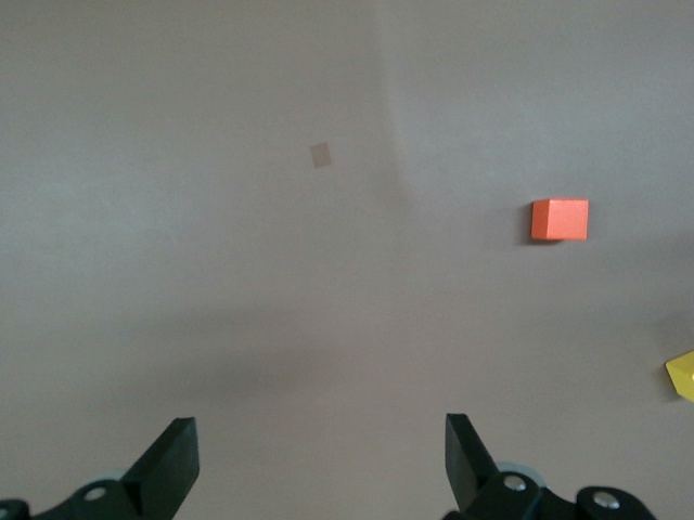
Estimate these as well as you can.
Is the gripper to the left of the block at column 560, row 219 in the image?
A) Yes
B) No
A
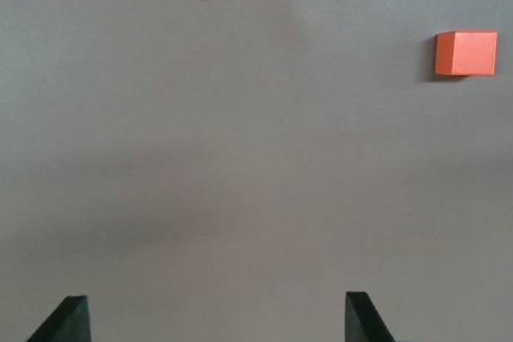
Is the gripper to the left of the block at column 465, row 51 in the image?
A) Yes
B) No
A
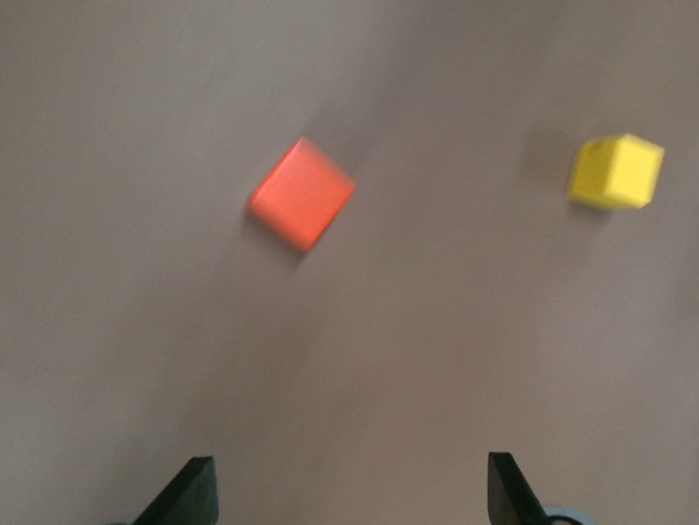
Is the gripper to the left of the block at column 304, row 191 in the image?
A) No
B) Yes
A
